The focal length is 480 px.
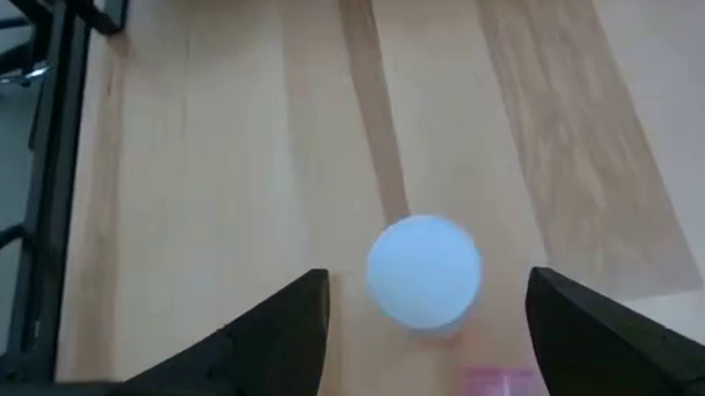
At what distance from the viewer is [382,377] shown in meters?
0.155

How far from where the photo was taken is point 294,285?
0.317ft

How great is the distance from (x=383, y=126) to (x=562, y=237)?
8.0cm

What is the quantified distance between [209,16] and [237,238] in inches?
4.54

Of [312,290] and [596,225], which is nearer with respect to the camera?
[312,290]

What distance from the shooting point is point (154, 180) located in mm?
205

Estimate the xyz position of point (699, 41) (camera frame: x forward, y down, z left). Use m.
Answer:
(0.172, -0.060, -0.133)

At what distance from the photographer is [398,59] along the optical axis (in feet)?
0.657

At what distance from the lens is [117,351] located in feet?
0.593

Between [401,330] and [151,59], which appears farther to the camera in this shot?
[151,59]

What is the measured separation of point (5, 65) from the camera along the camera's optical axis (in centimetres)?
137.8

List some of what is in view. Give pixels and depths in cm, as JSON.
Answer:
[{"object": "white cap", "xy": [423, 272], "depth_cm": 10.2}]

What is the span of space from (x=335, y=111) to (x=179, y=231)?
0.260ft

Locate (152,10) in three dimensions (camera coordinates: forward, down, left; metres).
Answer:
(0.244, -0.093, 0.099)

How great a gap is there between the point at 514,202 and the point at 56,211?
189 millimetres

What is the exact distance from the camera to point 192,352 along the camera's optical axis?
6.8cm

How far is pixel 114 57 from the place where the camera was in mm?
237

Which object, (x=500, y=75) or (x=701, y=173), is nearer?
(x=701, y=173)
